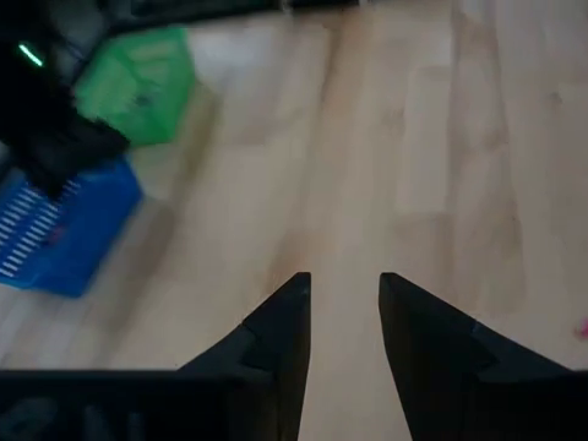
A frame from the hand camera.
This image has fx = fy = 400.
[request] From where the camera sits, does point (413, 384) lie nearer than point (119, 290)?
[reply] yep
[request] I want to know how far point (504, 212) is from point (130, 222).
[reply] approx. 345 mm
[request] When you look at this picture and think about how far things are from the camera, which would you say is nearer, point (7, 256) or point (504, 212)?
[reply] point (504, 212)
